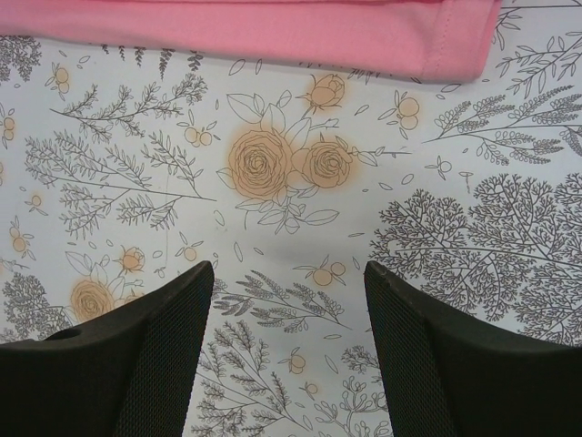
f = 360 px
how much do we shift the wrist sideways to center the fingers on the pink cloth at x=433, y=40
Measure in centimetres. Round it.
Looks like 7 centimetres right.
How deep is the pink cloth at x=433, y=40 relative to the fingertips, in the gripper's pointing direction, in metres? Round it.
That'd be 0.09 metres.
